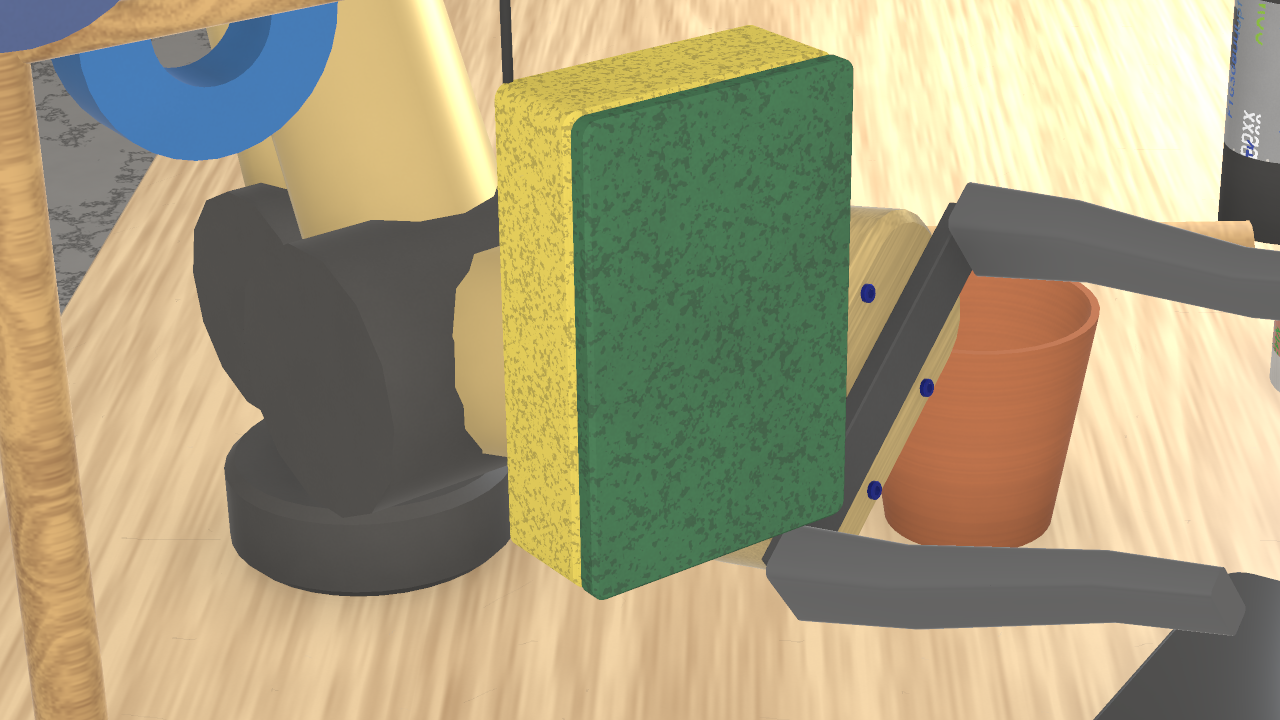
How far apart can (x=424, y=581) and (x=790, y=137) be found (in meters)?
0.427

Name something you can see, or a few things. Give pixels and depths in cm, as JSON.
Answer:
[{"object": "cup", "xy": [996, 417], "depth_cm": 92.2}]

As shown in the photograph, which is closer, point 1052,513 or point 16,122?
point 16,122

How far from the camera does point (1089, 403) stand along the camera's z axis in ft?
3.503

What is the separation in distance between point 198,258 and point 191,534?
111 millimetres

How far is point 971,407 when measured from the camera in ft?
3.016

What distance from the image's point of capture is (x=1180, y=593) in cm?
58.0

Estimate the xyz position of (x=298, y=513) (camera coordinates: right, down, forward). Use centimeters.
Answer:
(-12.0, 5.4, 92.2)

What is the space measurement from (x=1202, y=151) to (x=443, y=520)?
567 millimetres

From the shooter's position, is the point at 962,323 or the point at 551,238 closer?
the point at 551,238

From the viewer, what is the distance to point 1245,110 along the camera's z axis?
47.49 inches

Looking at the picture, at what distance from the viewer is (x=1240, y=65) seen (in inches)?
47.36

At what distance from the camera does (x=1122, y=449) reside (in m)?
1.029

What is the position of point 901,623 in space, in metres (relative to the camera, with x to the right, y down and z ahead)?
(0.063, 0.063, 0.631)

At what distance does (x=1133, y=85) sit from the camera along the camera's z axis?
4.703 feet

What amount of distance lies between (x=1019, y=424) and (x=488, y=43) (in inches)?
26.40

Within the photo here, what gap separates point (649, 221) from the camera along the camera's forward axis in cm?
52.2

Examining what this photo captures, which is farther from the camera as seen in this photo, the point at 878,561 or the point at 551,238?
the point at 878,561
